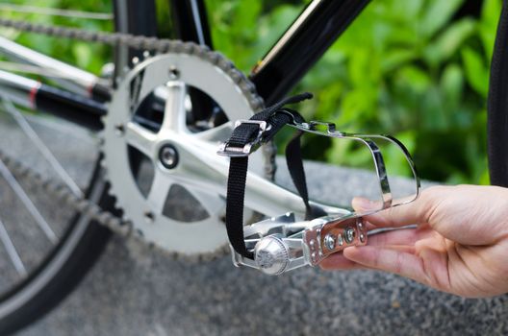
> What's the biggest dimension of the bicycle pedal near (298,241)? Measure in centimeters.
Probably 9.1cm.
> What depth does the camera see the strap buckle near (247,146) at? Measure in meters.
Close to 0.648m.
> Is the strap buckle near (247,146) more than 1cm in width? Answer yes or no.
Yes.
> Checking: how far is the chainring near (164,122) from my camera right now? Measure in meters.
0.794m or so.
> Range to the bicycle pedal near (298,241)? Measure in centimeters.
Somewhere near 67.2cm.
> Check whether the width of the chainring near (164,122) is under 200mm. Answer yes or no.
Yes.
